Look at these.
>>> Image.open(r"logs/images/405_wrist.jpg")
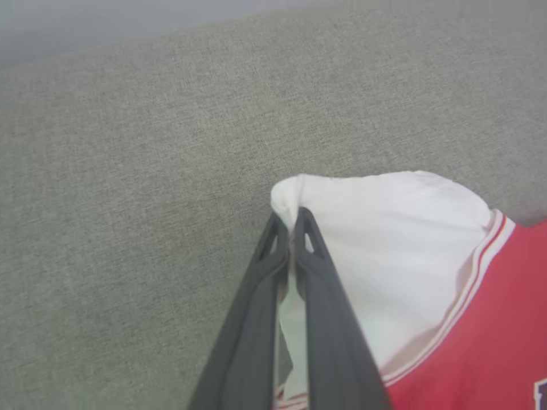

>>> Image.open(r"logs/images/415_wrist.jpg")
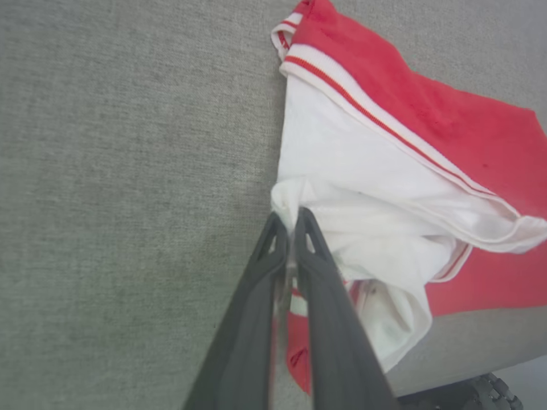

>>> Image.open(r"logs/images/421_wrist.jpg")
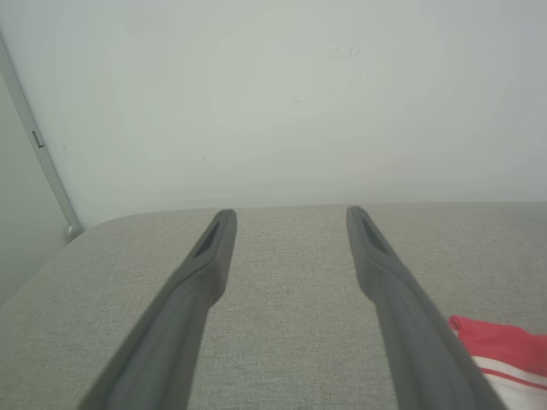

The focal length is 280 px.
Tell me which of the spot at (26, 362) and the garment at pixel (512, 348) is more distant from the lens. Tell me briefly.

The spot at (26, 362) is further away.

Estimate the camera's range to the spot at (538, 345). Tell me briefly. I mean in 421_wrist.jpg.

8.6 inches or so.

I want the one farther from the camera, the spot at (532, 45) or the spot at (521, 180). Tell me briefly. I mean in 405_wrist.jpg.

The spot at (532, 45).

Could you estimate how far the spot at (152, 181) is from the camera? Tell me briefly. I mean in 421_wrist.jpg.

It's 27.3 inches away.

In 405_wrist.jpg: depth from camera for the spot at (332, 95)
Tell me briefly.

The depth is 8.3 inches.

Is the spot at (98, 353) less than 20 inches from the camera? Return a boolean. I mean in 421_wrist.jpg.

True

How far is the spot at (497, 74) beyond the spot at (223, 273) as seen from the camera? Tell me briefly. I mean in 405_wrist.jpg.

About 2.1 inches further away.

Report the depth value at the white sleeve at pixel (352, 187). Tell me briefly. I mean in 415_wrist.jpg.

About 5.6 inches.

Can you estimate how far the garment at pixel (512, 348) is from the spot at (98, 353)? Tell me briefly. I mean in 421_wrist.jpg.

Approximately 14.6 inches.

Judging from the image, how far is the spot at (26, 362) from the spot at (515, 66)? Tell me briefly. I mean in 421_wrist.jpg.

About 34.3 inches apart.

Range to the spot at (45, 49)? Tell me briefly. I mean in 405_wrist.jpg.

Its depth is about 13.3 inches.

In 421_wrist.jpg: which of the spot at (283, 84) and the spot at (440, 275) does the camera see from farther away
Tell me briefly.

It would be the spot at (283, 84).

